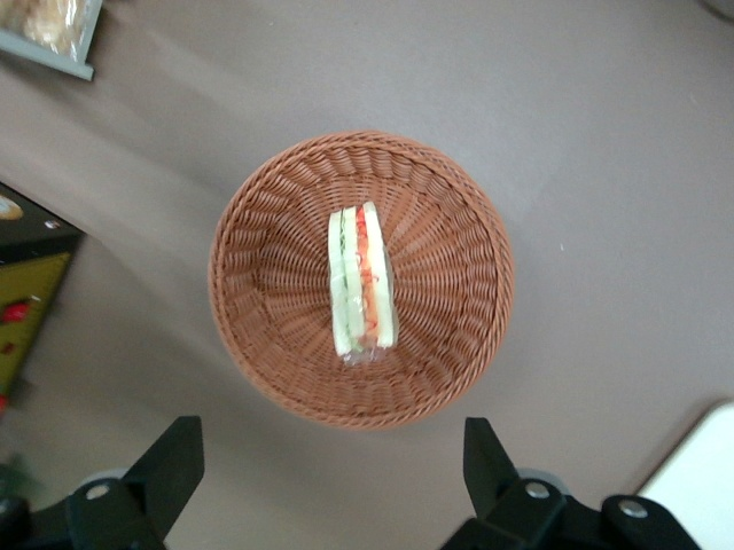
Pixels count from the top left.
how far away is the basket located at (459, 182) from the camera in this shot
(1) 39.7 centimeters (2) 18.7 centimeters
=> (1)
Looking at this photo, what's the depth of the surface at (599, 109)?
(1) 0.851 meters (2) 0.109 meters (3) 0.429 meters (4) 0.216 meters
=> (3)
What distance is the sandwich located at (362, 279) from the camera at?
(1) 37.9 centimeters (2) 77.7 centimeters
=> (1)
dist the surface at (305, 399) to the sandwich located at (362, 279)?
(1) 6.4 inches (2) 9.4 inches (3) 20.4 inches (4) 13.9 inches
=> (1)
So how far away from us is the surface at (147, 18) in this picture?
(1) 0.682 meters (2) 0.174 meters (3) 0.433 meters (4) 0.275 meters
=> (3)
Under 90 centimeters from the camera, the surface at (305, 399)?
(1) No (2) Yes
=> (2)
